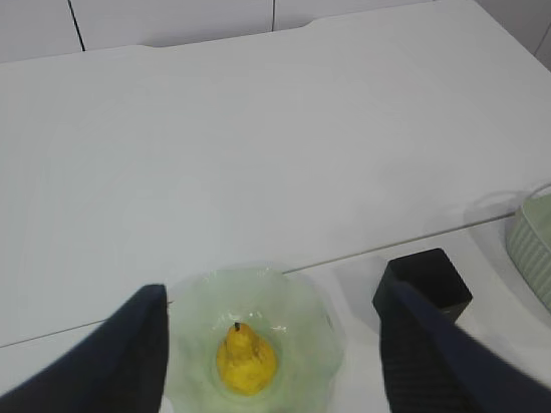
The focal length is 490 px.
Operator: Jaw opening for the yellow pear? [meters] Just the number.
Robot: 0.071
